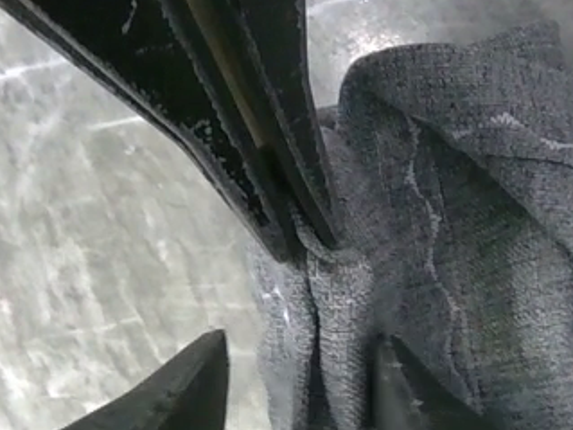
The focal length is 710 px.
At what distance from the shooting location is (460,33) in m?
0.194

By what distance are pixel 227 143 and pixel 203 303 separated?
0.449ft

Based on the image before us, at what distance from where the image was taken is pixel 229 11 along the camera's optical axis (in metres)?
0.094

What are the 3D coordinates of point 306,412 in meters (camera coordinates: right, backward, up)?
(0.004, -0.155, -0.044)

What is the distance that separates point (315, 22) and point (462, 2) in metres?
0.047

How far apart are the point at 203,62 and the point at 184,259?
15.3 centimetres

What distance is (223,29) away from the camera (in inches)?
3.79

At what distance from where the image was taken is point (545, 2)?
7.17 inches

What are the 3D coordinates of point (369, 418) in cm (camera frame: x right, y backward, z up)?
(1.7, -14.2, -4.2)

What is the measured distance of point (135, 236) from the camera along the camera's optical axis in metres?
0.258

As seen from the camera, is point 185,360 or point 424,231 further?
point 424,231

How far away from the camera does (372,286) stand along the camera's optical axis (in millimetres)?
141

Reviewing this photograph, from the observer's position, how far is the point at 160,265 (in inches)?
9.86

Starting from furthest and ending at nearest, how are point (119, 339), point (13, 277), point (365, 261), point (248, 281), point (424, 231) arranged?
point (13, 277) → point (119, 339) → point (248, 281) → point (424, 231) → point (365, 261)

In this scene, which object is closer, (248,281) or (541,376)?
(541,376)

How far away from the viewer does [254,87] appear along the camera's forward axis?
0.342 feet

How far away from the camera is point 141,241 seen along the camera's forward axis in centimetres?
25.6

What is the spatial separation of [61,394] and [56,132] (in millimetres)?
103

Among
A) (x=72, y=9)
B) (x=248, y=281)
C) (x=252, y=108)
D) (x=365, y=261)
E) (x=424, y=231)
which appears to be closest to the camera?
(x=72, y=9)

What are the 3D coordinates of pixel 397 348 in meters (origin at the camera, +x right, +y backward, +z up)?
(0.021, -0.130, -0.025)

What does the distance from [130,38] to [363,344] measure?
7.7 cm

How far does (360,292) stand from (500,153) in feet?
0.152

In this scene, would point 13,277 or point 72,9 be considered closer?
point 72,9
